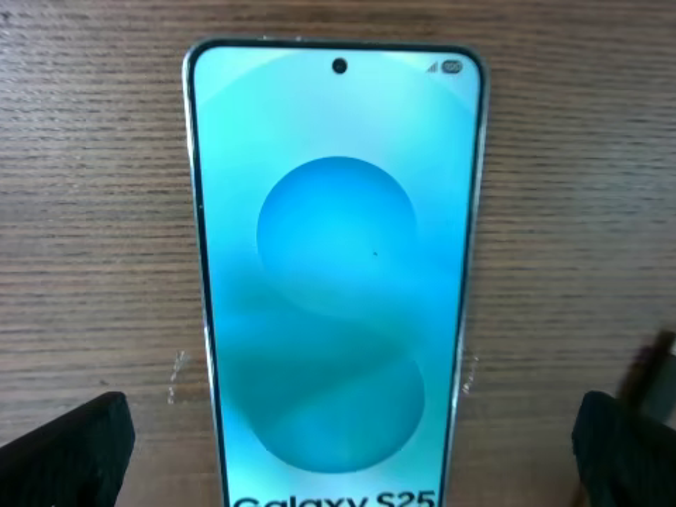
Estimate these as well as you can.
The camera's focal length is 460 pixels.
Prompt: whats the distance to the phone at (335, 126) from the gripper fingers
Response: I'd put it at 6.7 cm.

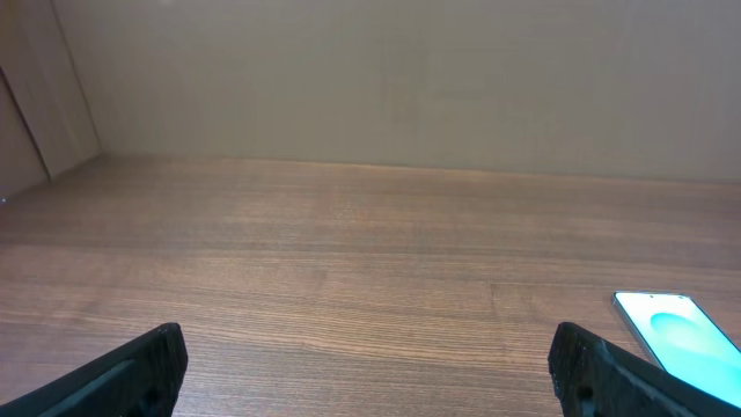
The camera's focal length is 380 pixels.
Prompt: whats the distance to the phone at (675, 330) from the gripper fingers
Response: I'd put it at 34.8 cm.

